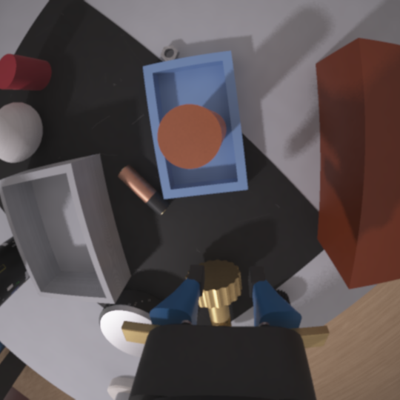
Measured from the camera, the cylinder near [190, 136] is 11.6 cm away.
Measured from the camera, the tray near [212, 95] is 18.8 cm away.
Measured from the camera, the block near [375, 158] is 11.5 cm away.
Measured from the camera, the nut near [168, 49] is 17.8 cm away.
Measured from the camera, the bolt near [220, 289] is 19.3 cm away.
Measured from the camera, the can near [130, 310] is 22.8 cm away.
